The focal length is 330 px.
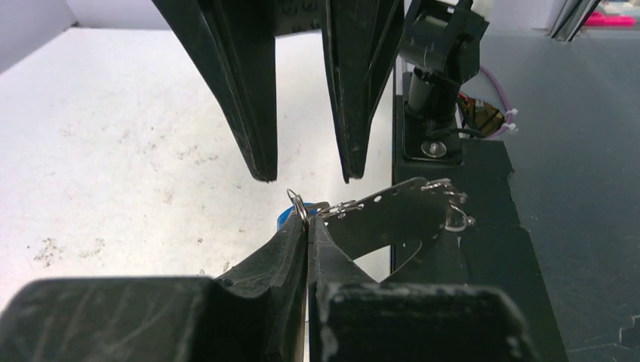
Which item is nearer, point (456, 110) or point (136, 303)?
point (136, 303)

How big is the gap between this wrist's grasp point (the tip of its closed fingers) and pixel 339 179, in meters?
0.241

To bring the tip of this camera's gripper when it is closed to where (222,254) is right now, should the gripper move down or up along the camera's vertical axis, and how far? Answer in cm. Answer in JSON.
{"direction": "down", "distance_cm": 5.3}

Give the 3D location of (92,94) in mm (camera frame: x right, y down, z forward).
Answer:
(-373, -149, 533)

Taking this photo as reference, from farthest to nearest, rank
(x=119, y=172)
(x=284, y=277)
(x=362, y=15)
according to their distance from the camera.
(x=119, y=172)
(x=362, y=15)
(x=284, y=277)

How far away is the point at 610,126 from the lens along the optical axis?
427mm

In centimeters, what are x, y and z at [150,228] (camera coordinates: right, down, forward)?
(-18.1, 4.7, 35.1)

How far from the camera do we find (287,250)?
100 millimetres

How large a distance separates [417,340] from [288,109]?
1.544 feet

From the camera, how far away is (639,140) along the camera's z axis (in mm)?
406

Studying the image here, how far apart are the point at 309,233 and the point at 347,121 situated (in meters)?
0.046

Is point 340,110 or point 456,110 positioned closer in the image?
point 340,110

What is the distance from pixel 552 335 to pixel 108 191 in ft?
1.558

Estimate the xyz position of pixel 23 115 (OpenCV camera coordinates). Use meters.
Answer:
(-0.459, -0.108, 0.502)

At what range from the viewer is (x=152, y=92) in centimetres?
53.0

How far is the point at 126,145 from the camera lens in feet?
1.458

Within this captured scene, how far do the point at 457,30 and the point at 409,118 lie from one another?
13.2 cm

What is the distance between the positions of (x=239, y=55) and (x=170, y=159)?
33.9 cm

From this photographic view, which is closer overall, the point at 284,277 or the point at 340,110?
the point at 284,277

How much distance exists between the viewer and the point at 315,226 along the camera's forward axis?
0.126m

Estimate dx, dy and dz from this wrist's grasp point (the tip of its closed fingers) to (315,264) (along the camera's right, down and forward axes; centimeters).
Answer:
(0.4, 0.5, -6.1)

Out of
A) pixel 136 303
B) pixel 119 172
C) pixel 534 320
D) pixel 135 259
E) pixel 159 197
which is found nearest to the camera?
pixel 136 303

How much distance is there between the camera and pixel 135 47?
644mm

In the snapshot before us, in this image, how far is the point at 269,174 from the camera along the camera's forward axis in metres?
0.149

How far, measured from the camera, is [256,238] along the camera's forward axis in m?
0.336

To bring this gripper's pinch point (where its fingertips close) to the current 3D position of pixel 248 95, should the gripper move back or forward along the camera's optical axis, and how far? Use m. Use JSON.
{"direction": "back", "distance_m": 0.018}

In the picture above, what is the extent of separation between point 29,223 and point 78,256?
0.089 meters
